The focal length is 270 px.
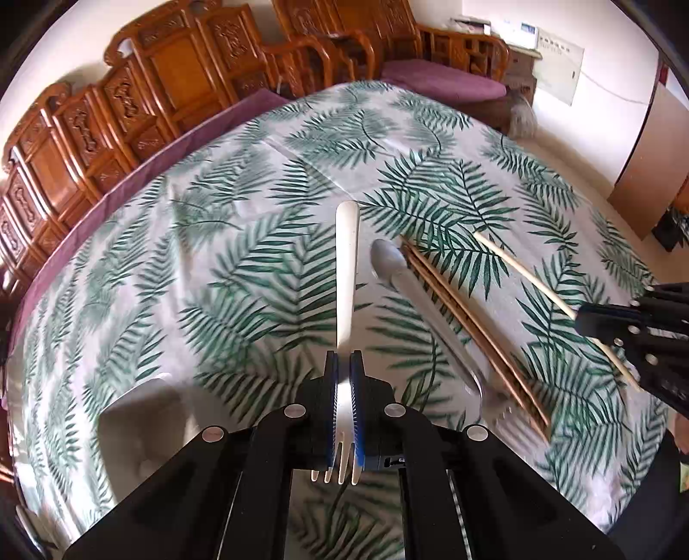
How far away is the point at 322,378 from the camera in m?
0.10

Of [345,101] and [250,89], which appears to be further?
[250,89]

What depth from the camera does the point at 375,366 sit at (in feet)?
0.61

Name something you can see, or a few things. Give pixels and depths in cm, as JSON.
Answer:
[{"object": "palm-print tablecloth", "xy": [240, 266], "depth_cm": 24.3}]

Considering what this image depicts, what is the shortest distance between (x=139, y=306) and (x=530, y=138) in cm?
191.3

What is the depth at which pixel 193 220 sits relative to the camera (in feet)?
0.96

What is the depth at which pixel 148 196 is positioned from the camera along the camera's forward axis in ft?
1.17

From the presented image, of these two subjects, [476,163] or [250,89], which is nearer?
[476,163]

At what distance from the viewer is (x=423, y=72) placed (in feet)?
2.37

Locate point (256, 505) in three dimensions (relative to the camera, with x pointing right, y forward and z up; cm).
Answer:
(-2.0, 4.4, -4.8)

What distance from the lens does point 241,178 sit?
1.040ft

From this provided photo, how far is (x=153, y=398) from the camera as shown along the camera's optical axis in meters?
0.15

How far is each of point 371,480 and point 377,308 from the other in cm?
13.0

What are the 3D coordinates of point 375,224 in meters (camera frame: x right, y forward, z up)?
(0.030, 0.246, 0.066)

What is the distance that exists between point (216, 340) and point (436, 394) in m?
0.18

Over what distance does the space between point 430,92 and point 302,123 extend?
52.9 centimetres

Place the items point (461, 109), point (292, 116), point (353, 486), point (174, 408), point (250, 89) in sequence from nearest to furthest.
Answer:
point (353, 486) → point (174, 408) → point (292, 116) → point (461, 109) → point (250, 89)

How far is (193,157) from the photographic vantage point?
390mm
